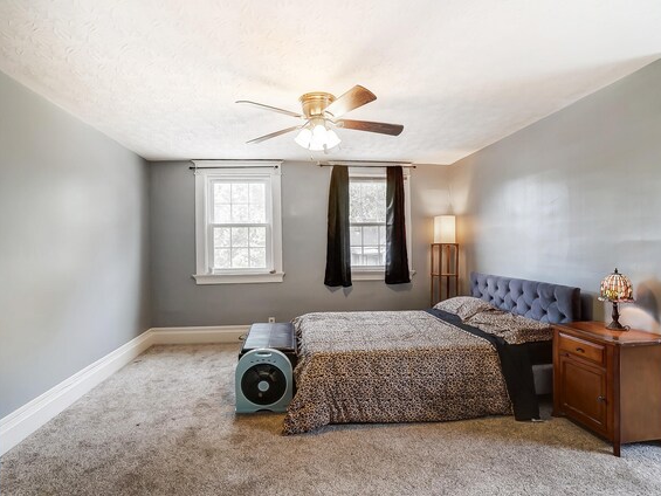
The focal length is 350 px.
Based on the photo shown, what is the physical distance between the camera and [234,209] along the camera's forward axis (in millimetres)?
4663

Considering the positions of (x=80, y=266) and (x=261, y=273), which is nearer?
(x=80, y=266)

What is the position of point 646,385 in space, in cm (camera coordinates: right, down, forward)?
(187, 81, 207)

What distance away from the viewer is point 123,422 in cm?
255

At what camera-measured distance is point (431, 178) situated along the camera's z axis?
4887mm

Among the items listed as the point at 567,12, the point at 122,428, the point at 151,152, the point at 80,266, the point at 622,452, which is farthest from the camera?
the point at 151,152

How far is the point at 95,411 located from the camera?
2.74 meters

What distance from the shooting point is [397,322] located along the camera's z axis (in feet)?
11.1

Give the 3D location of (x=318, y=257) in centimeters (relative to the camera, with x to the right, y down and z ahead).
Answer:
(-16, 13, 473)

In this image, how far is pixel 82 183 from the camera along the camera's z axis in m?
3.10

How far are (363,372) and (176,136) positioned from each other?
2.87 m

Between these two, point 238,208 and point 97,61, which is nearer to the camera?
point 97,61

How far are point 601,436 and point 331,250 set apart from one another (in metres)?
3.19

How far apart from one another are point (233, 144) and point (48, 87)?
167cm

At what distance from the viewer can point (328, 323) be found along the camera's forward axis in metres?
3.34

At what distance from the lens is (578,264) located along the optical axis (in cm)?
281

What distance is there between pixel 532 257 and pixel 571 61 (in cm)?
175

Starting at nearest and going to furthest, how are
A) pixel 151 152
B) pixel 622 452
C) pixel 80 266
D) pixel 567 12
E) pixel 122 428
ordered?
pixel 567 12, pixel 622 452, pixel 122 428, pixel 80 266, pixel 151 152

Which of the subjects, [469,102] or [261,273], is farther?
[261,273]

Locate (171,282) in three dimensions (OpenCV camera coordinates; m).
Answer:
(-2.06, 0.45, 4.59)

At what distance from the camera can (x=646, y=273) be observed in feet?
7.46

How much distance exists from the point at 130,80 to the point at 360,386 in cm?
259

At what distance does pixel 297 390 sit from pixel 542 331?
1926mm
